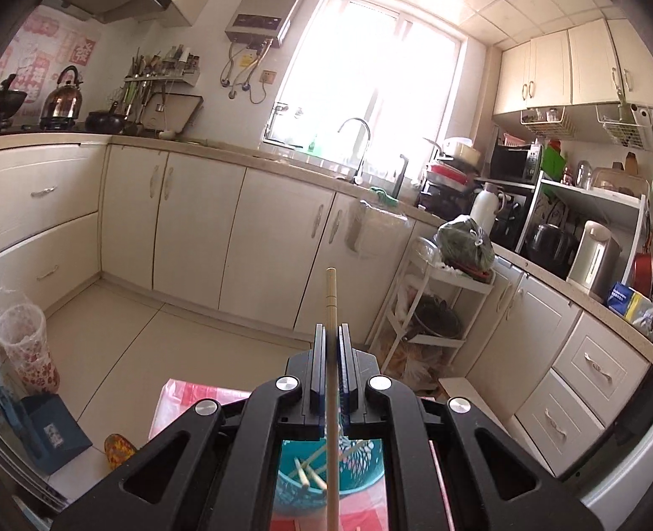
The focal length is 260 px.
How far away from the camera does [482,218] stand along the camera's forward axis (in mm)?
1116

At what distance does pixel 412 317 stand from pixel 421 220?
16.52 inches

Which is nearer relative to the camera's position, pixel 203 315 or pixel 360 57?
pixel 203 315

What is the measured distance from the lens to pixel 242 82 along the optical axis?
1223 millimetres

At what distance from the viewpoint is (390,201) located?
1017mm

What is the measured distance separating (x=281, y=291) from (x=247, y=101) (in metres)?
1.139

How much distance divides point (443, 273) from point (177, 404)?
879mm

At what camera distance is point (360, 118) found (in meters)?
1.261

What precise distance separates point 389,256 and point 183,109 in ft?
4.747

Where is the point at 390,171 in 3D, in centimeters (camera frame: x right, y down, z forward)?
(41.8, -61.0, 158.0)

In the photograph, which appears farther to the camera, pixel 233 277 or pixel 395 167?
pixel 395 167

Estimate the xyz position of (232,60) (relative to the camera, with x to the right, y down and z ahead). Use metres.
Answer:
(-0.579, -1.253, 1.148)

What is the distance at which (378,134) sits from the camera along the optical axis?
149.8cm

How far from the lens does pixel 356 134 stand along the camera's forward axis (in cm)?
147.5

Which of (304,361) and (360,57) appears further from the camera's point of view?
(360,57)

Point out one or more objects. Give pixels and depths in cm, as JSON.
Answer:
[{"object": "blue cut-out basket", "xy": [363, 461], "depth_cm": 21.0}, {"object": "single wooden chopstick", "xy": [331, 299], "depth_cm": 14.6}]

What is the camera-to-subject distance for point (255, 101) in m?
1.291

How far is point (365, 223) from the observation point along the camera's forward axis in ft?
3.050
